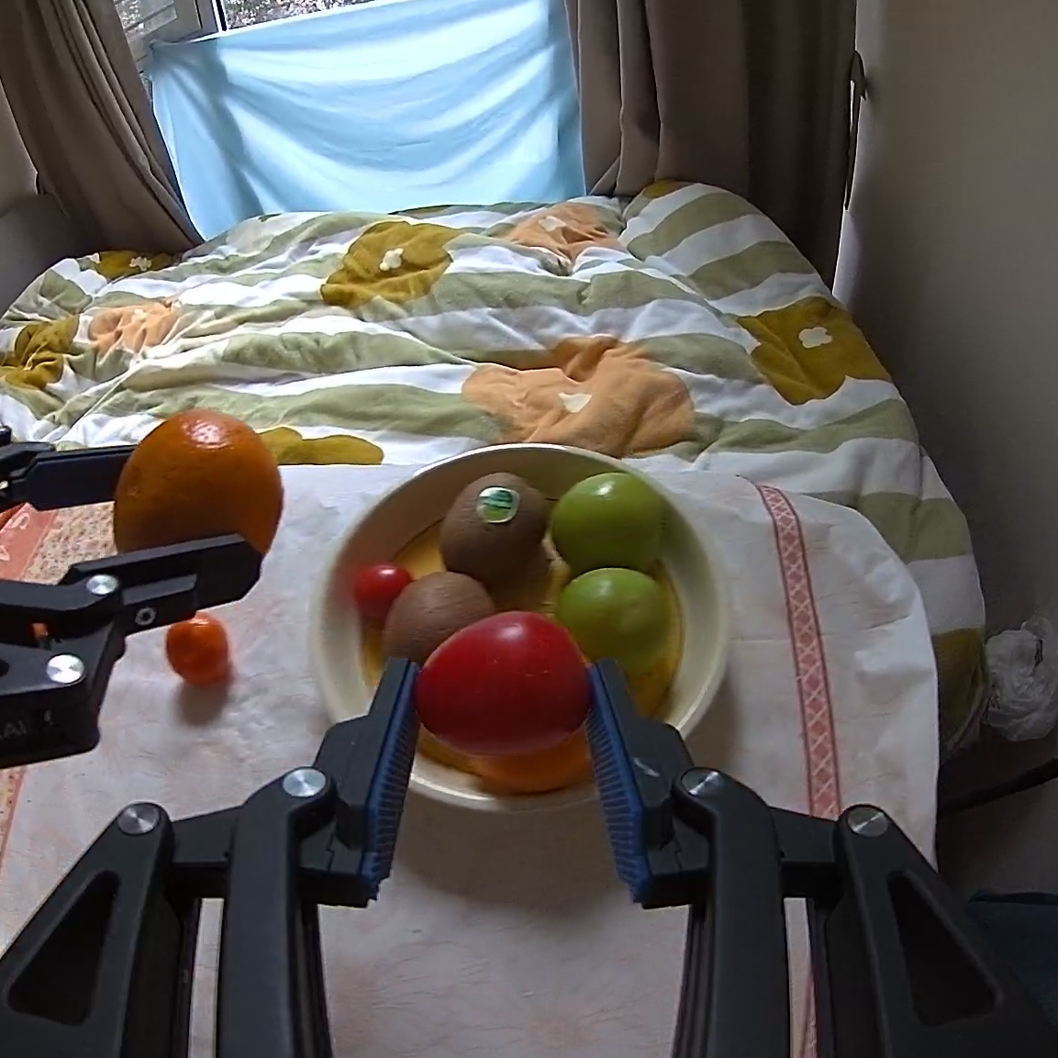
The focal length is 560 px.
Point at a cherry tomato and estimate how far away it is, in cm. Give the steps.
Location: (381, 589)
Opposite edges: (359, 614), (392, 565)
Size in the image = sqrt((392 - 359)^2 + (614 - 565)^2) = 59 px
Actual size: about 2.9 cm
Depth = focal length * actual size / size in the image = 560 * 2.9 / 59 = 27.5 cm
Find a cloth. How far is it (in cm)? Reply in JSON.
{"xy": [498, 918], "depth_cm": 19.5}
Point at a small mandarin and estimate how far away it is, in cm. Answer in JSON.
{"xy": [197, 647], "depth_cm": 25.9}
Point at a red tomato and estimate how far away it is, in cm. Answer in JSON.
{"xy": [503, 684], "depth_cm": 10.2}
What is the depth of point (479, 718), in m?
0.10
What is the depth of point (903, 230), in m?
0.74
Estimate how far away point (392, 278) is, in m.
0.84
